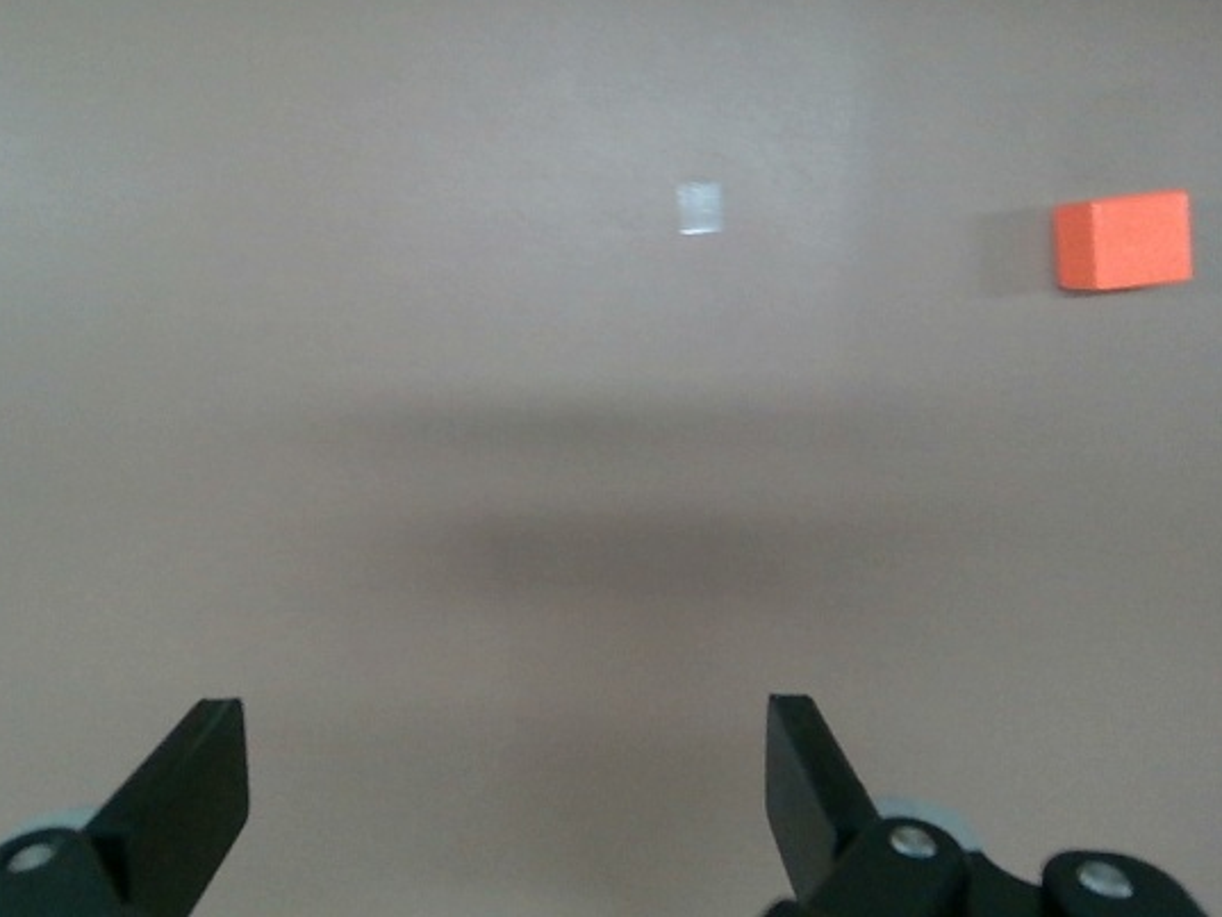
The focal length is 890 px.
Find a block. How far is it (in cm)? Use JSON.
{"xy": [1116, 244], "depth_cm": 47.7}
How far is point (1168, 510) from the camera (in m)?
0.54
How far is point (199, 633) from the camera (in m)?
0.61
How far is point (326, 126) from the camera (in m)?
0.55
